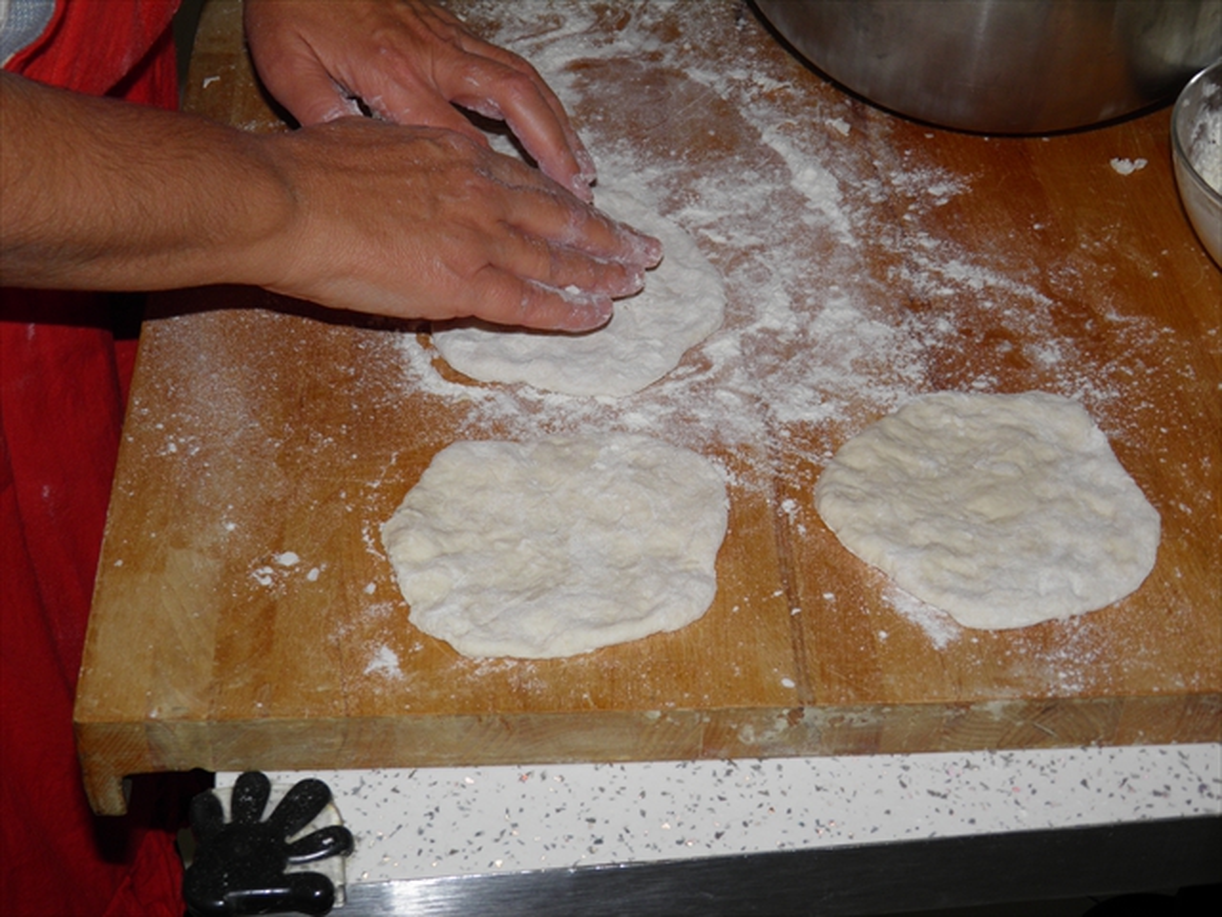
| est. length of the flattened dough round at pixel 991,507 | 16.5cm |
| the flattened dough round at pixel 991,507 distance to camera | 91.5cm |
